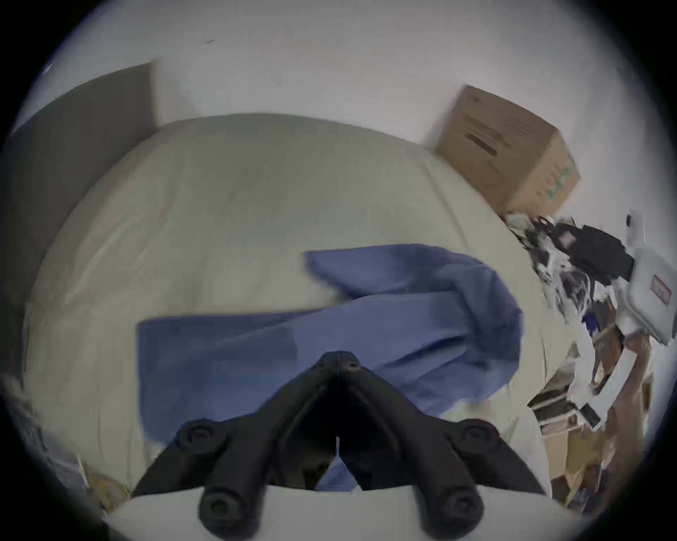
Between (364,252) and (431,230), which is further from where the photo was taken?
(431,230)

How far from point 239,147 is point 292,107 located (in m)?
0.51

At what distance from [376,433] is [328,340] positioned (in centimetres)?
13.2

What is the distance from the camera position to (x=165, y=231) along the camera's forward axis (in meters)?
0.22

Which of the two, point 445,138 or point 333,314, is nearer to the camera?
point 333,314

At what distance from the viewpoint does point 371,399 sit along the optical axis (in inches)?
2.63

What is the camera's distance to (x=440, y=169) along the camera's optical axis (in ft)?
2.32

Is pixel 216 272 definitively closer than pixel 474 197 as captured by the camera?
Yes

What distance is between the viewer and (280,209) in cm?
30.4

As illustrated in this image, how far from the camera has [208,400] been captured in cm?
13.2

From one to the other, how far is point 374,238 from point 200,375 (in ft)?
0.97

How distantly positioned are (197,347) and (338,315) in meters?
0.15

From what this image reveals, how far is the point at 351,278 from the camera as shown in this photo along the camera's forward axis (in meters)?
0.25

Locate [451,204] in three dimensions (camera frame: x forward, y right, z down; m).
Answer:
(0.504, 0.328, -0.197)

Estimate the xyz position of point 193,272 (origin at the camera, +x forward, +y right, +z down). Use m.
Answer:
(0.205, -0.179, 0.001)

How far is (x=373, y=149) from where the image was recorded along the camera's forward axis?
2.001 ft

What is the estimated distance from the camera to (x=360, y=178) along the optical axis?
1.423 ft
